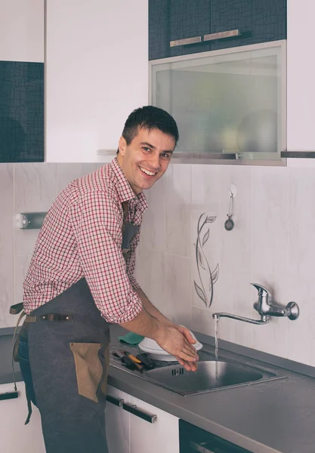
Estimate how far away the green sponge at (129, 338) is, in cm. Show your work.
Edges: (118, 337), (139, 343)
True span ~ 8.5 cm
Span in the image = sqrt((139 - 118)**2 + (343 - 337)**2) = 22 px
Focal length ~ 750 px
Distance = focal length * true span / span in the image = 750 * 8.5 / 22 = 289.8 cm
